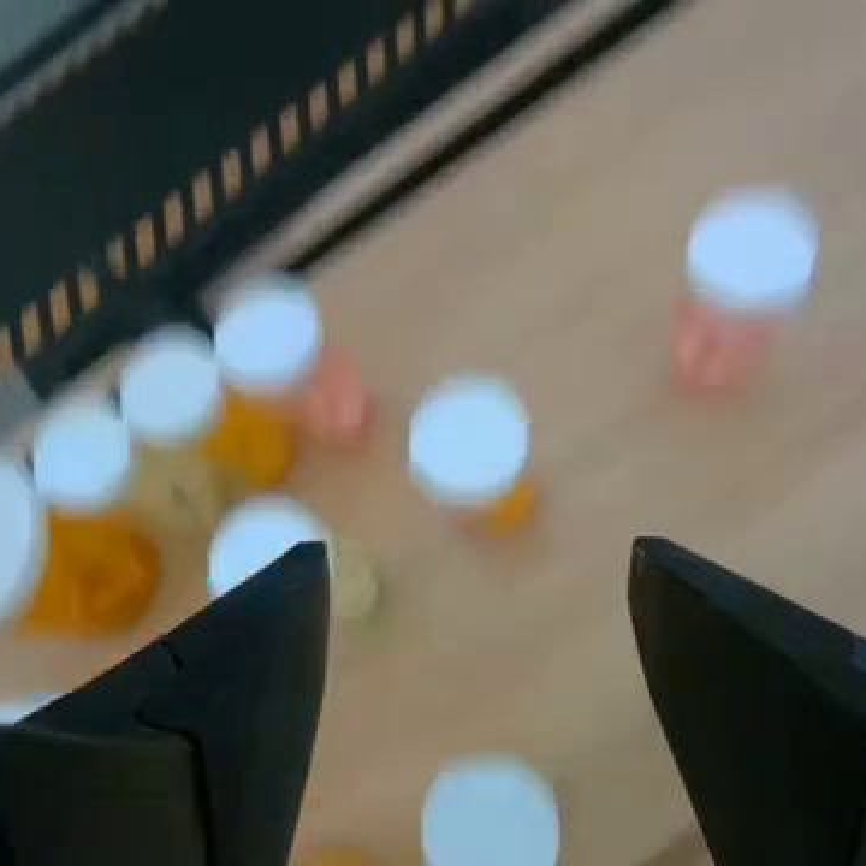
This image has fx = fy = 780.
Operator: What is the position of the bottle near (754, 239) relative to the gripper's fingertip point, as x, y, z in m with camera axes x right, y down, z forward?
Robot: (0.065, -0.063, 0.059)
